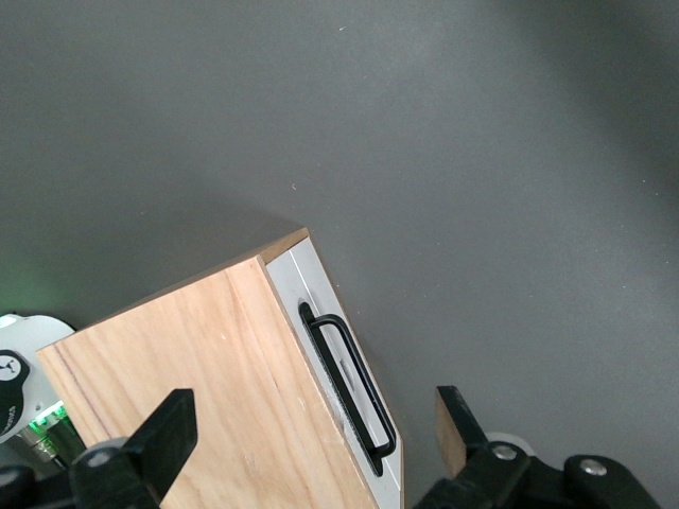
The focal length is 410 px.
The depth of point [232, 341] is 37 cm.
The image puts point [16, 148] at a depth of 59 cm.
Point [204, 20] sits 52 cm from the camera.
The estimated distance from point [160, 258] to point [156, 147] is 16 cm.
